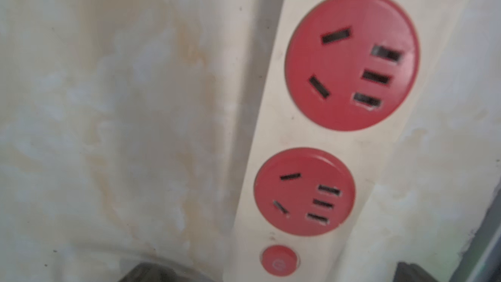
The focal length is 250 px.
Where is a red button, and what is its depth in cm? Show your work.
Position in the image: (279, 261)
Edge pixels: (266, 247), (292, 273)
Size in pixels = sqrt((292 - 266)**2 + (273 - 247)**2) = 37 px
Physical size ~ 1.6 cm
Distance = focal length * physical size / size in pixels = 250 * 1.6 / 37 = 10.8 cm
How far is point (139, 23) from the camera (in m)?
0.099
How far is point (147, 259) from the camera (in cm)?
16.1
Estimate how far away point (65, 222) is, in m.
0.155
